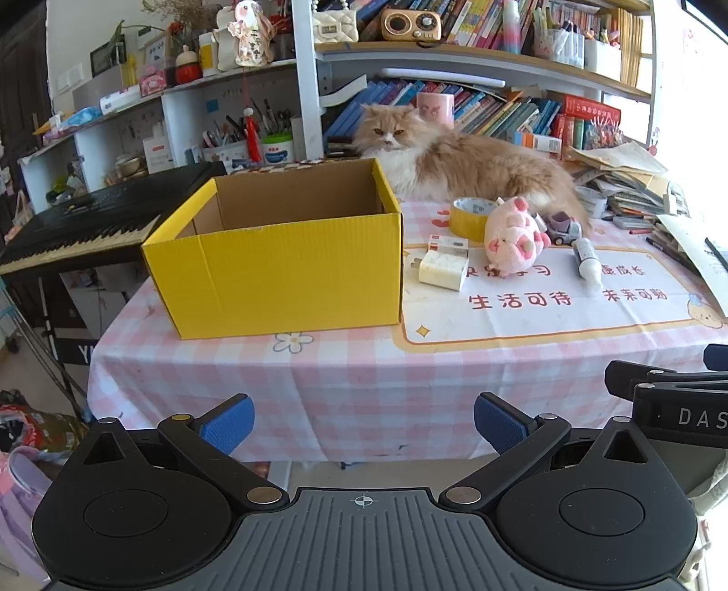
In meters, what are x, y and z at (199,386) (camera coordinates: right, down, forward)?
(-0.175, 0.077, 0.322)

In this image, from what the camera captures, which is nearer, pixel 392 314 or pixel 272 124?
pixel 392 314

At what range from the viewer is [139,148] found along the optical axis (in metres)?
0.916

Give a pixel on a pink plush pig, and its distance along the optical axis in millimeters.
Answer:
(514,237), 359 millimeters

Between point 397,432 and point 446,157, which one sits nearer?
point 397,432

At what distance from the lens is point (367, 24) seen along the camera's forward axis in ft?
1.897

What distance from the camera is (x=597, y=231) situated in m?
0.512

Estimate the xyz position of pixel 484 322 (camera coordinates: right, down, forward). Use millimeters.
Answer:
(120, 9, 330)

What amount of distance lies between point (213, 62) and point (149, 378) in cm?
74.1

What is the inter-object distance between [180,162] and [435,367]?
35.52 inches

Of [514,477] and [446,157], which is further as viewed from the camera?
[446,157]

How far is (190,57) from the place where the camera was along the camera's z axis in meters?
0.584

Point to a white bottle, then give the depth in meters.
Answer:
(587, 264), 0.367 meters

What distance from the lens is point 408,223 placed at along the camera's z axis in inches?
20.39

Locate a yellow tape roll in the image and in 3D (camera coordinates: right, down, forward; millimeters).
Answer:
(471, 217), at (150, -136, 453)

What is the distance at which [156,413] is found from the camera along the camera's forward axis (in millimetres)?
374

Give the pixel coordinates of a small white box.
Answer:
[448, 246]

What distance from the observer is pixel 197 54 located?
59.0 centimetres

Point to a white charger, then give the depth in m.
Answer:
(444, 269), 0.365 m

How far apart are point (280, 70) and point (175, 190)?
1.498 feet

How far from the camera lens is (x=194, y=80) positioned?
0.627 metres

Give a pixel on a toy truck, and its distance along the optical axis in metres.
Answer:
(564, 227), 0.446 metres

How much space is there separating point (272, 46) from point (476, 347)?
808 millimetres
